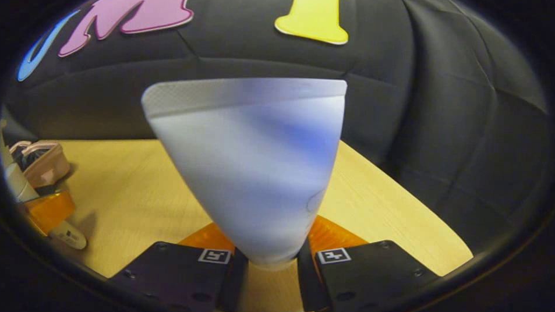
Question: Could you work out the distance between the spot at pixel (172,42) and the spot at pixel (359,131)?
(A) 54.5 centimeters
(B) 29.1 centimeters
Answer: (A) 54.5 centimeters

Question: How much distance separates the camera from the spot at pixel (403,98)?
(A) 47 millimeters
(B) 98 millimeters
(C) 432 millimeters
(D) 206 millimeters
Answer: (C) 432 millimeters

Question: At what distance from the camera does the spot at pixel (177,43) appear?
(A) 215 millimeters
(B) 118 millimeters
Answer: (A) 215 millimeters

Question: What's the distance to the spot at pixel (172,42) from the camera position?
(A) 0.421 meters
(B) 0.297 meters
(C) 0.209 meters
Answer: (C) 0.209 meters

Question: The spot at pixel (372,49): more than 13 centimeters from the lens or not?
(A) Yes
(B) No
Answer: (A) Yes

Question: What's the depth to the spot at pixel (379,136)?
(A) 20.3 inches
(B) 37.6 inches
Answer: (A) 20.3 inches

